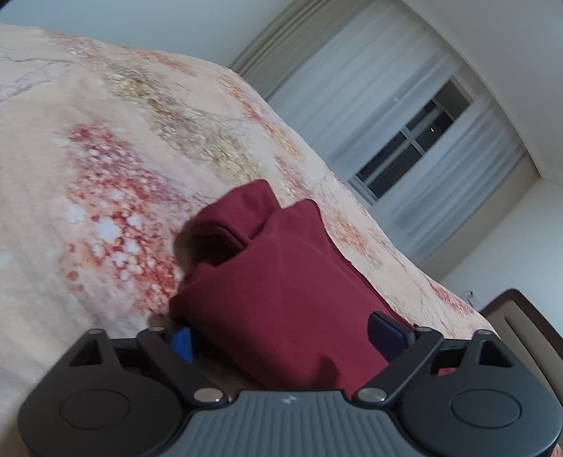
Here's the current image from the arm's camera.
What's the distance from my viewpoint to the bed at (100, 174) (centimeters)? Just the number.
13.6
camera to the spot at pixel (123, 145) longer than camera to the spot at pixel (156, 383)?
Yep
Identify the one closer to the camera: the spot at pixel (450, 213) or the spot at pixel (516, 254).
spot at pixel (516, 254)
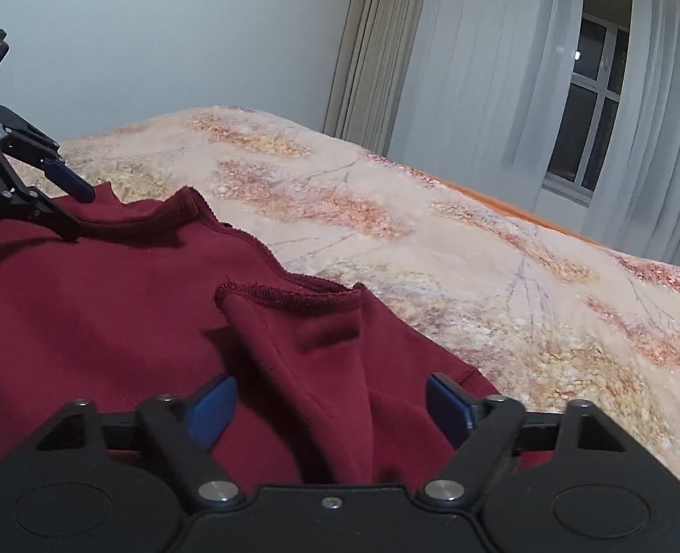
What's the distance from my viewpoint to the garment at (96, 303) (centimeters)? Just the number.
19.0
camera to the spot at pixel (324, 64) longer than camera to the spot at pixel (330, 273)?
Yep
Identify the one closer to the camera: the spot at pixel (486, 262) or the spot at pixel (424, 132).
spot at pixel (486, 262)
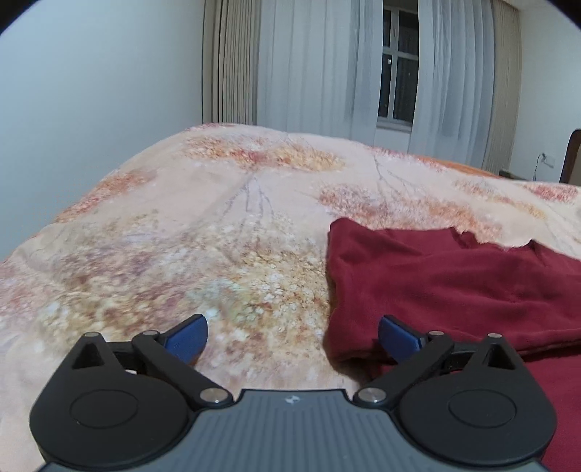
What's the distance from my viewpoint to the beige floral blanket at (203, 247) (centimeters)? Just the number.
23.0
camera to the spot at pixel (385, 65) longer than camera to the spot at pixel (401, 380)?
Yep
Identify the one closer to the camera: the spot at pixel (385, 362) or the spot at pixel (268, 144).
spot at pixel (385, 362)
